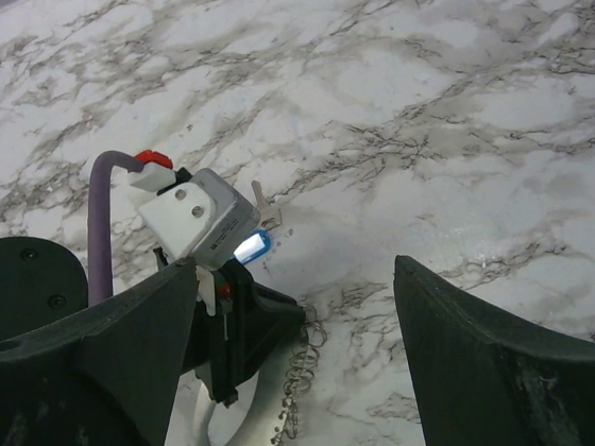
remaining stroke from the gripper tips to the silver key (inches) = 6.5
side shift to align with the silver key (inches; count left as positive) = 1.1
